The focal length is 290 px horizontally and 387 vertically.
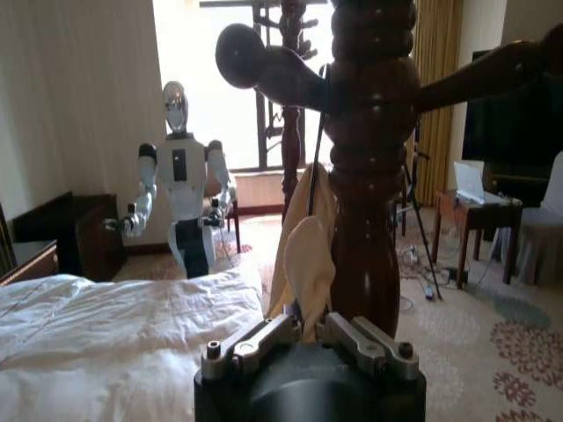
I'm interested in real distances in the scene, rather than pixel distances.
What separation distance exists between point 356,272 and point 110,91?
11.811 ft

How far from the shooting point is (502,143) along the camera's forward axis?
10.246 ft

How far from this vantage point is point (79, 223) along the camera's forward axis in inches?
102.17

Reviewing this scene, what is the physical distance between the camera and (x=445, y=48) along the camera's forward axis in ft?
13.371

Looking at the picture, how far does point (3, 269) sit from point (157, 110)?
1811mm

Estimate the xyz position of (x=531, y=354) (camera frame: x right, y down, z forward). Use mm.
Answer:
(1741, 737, 2013)

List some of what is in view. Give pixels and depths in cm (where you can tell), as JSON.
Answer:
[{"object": "cream cloth", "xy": [303, 255]}, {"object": "clothes hanger", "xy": [362, 125]}, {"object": "dark turned wooden post", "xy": [369, 158], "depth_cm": 26.3}]

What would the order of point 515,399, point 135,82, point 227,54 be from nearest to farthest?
point 227,54, point 515,399, point 135,82

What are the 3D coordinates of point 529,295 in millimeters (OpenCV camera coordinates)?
(2214, 546, 2585)

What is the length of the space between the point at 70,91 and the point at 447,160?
4.905 metres

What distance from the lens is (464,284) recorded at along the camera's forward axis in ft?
9.129

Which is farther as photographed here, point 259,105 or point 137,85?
point 259,105

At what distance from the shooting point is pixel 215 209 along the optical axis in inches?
66.75

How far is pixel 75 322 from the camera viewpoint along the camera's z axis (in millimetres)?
1340

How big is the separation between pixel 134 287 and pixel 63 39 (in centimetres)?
257.3

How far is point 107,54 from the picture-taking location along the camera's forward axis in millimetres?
3028

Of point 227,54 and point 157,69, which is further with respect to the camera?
point 157,69

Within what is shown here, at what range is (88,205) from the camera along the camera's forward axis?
2.926 metres
